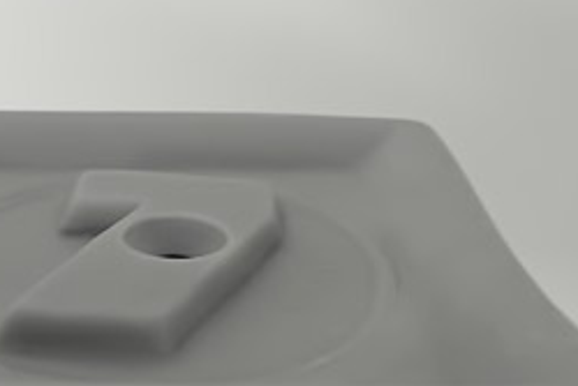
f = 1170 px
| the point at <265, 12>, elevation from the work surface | 0 mm |
